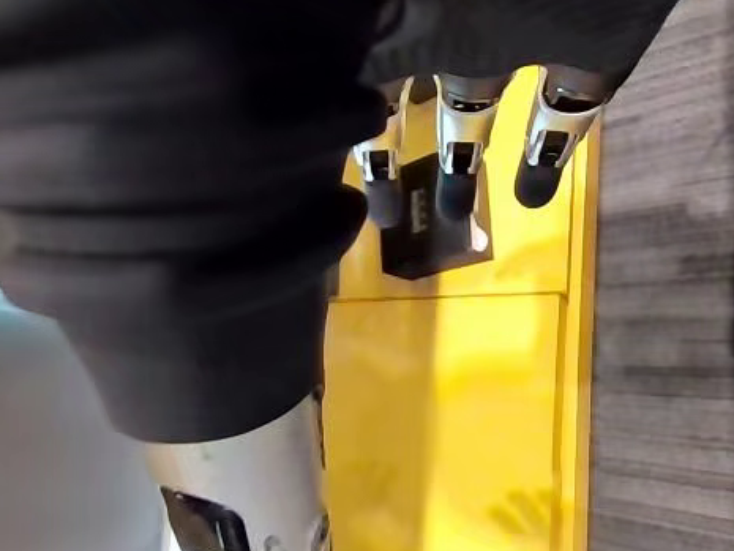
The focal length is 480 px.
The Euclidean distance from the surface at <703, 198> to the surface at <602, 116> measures 17.0 cm.
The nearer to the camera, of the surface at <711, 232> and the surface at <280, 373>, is the surface at <280, 373>.
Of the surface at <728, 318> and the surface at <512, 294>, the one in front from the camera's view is the surface at <512, 294>.
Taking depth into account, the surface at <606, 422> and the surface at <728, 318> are 18.1 cm apart.
